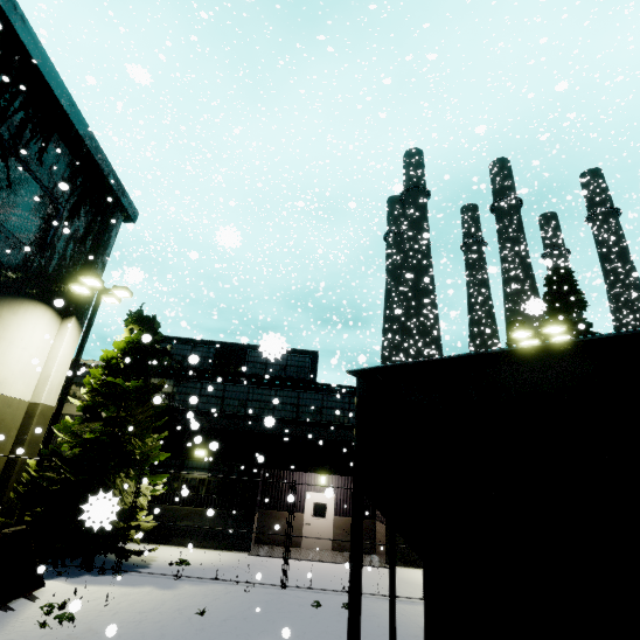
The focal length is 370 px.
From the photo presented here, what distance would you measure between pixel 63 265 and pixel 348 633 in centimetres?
1801

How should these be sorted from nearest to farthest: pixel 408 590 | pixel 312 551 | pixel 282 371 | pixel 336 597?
pixel 336 597
pixel 408 590
pixel 312 551
pixel 282 371

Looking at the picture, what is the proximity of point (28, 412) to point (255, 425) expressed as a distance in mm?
9485

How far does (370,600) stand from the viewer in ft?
39.9

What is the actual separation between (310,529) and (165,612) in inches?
426

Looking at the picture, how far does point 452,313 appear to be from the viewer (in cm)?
503

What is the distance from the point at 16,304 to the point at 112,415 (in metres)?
5.59

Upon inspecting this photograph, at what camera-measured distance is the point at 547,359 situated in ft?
9.68

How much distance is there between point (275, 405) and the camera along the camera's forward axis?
19520mm

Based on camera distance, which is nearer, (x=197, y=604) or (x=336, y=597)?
(x=197, y=604)

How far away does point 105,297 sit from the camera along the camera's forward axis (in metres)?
16.6

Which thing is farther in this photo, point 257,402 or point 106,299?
point 257,402

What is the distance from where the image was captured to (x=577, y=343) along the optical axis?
2.77 m

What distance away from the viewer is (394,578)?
3912 millimetres

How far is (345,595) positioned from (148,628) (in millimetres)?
6332

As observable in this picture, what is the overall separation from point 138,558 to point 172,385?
7.60 metres

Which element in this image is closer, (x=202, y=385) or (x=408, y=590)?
(x=408, y=590)

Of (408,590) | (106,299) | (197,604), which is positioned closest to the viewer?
(197,604)

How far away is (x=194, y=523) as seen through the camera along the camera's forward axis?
17.2 meters

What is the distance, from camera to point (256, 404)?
19462 mm

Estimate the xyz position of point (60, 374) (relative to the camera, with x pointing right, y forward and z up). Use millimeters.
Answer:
(-11324, 16143, -2325)

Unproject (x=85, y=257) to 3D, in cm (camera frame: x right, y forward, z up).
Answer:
(-1135, 1767, 305)

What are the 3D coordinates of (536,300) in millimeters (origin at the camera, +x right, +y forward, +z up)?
(1860, 3259, 175)
